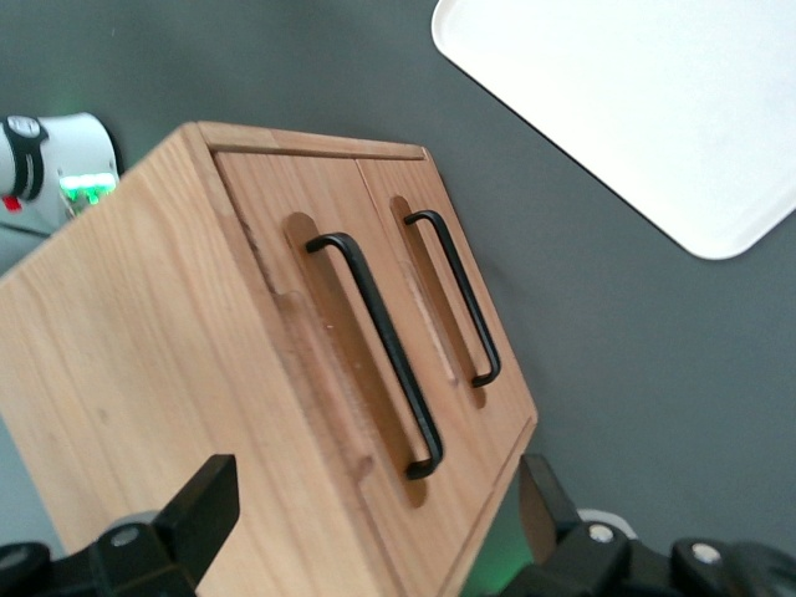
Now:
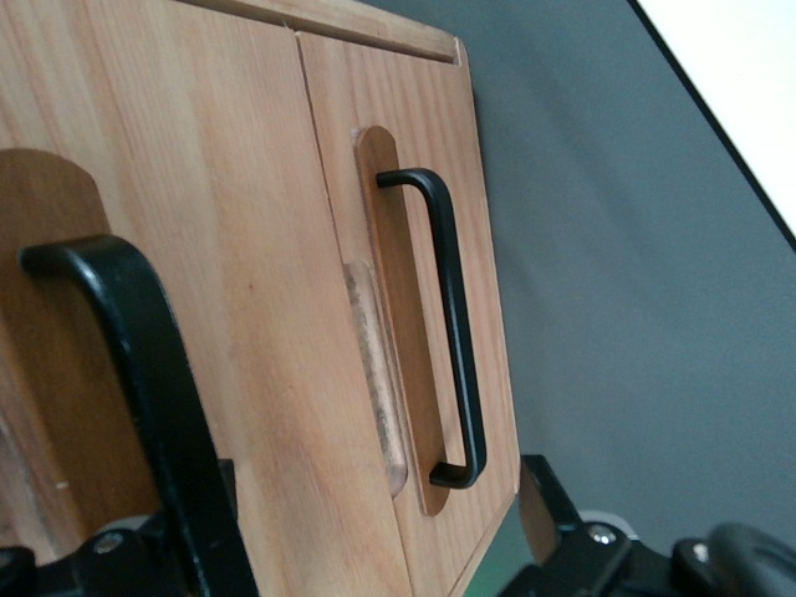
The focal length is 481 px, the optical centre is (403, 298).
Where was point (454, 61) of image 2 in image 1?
[424, 159]
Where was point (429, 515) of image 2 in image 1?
[477, 408]
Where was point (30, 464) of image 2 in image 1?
[319, 319]
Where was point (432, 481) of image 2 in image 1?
[474, 385]
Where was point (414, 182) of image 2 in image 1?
[424, 216]
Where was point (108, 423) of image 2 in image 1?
[338, 308]
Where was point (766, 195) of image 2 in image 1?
[610, 185]
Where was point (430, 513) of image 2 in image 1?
[478, 406]
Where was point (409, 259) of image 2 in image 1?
[429, 261]
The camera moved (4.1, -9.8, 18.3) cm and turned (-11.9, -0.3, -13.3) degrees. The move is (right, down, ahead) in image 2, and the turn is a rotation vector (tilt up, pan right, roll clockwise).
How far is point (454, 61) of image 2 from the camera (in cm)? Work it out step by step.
Match in image 1: (424, 159)
Lens distortion: small
Without the rotation = (424, 159) rotated by (11.9, 0.3, 13.3) degrees = (475, 53)
Parallax in x = 475 - 454 = 21 px
Pixels from centre = 475 - 403 = 72 px
Depth = (focal length · move right - pixels from centre · move ahead) / parallax = (481 · 4.1 - 72 · 18.3) / 21 = (1972.1 - 1317.6) / 21 = 654.5 / 21 = 31.2 cm
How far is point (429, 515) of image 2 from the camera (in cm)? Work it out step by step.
Match in image 1: (477, 408)
Lens distortion: small
Without the rotation = (477, 408) rotated by (11.9, 0.3, 13.3) degrees = (462, 321)
Parallax in y = 321 - 515 = -194 px
Pixels from centre = 321 - 298 = 23 px
Depth = (focal length · move down - pixels from centre · move ahead) / parallax = (481 · (-9.8) - 23 · 18.3) / (-194) = (-4713.8 - 420.9) / (-194) = -5134.7 / (-194) = 26.5 cm
